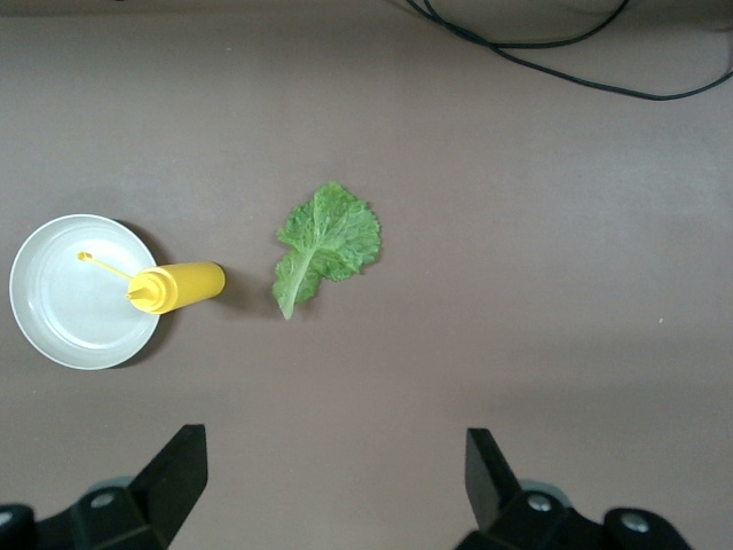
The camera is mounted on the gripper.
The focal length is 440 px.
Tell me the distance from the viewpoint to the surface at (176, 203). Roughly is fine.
570 mm
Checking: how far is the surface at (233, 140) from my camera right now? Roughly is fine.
562 mm
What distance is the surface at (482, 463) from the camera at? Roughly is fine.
125 mm
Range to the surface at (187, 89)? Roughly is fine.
560 mm
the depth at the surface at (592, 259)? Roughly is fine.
554 mm
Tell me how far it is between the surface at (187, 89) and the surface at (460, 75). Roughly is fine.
346 mm
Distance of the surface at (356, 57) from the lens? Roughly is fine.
549 mm
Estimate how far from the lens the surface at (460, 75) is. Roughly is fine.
545 mm
